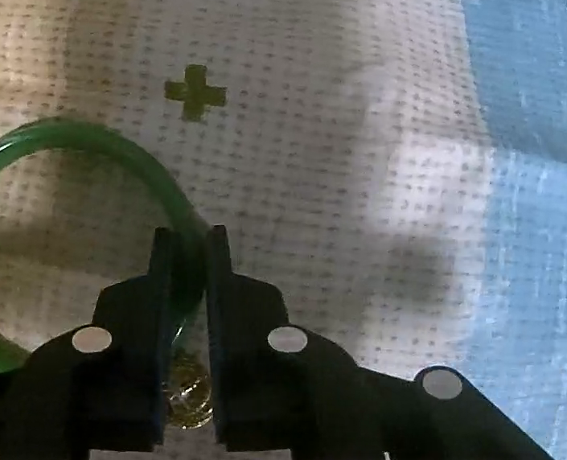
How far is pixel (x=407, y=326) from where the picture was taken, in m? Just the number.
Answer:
0.127
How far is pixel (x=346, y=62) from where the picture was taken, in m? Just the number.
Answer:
0.132
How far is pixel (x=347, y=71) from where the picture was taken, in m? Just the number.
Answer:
0.132
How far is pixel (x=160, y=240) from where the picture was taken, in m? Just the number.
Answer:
0.113
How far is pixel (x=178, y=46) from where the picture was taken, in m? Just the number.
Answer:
0.126
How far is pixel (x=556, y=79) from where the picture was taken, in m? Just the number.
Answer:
0.147
